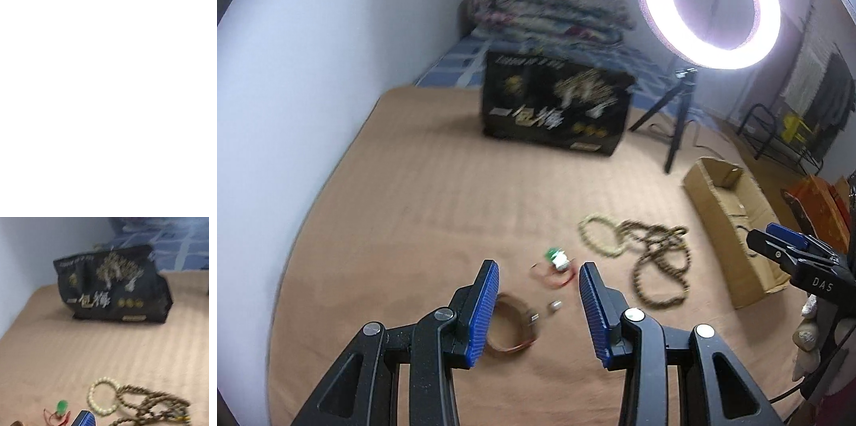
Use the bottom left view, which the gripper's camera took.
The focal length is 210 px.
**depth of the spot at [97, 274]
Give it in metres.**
0.397 m

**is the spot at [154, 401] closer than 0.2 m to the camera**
nope

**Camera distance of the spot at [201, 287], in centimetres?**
42.3 cm

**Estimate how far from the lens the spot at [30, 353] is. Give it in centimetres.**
45.1 cm

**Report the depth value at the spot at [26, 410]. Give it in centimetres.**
32.3 cm

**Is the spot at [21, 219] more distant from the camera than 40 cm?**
yep

